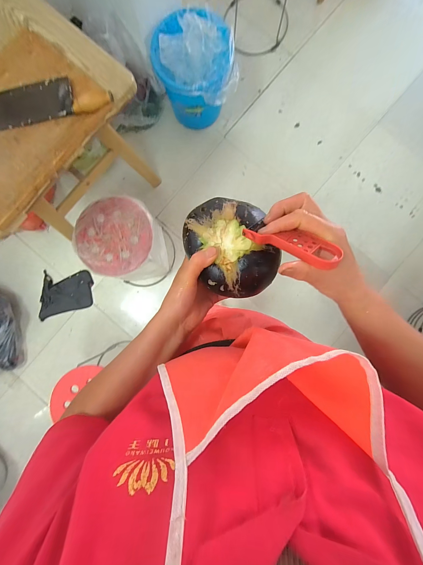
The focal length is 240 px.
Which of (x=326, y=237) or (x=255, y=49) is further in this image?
(x=255, y=49)

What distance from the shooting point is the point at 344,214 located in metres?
1.39

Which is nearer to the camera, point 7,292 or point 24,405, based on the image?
point 7,292

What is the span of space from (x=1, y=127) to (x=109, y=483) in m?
0.89

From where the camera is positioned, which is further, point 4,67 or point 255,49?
point 255,49

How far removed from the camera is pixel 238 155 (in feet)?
4.51

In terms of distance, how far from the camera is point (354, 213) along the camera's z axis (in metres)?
1.38

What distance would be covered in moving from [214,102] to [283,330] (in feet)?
4.13

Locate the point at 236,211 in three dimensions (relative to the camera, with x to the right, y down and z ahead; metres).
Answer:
(0.030, -0.084, 0.297)

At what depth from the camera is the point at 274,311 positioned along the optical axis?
1.32m

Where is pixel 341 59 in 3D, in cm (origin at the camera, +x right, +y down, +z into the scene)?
(72.6, -123.9, 142.4)

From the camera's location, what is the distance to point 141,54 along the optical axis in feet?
4.06

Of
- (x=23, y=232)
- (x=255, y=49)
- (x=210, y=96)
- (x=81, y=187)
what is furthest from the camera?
(x=255, y=49)

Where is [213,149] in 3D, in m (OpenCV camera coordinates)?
(0.013, -0.731, 1.386)

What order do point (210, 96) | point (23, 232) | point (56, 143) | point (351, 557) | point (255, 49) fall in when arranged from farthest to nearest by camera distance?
point (255, 49), point (23, 232), point (210, 96), point (56, 143), point (351, 557)

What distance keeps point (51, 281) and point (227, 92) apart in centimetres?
132.8

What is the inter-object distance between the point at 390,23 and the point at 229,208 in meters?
2.02

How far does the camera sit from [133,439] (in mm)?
194

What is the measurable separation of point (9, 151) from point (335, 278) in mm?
846

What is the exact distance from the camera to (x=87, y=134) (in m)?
0.68

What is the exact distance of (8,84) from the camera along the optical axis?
2.192ft

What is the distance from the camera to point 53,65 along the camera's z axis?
27.09 inches

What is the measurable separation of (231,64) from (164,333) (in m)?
1.32
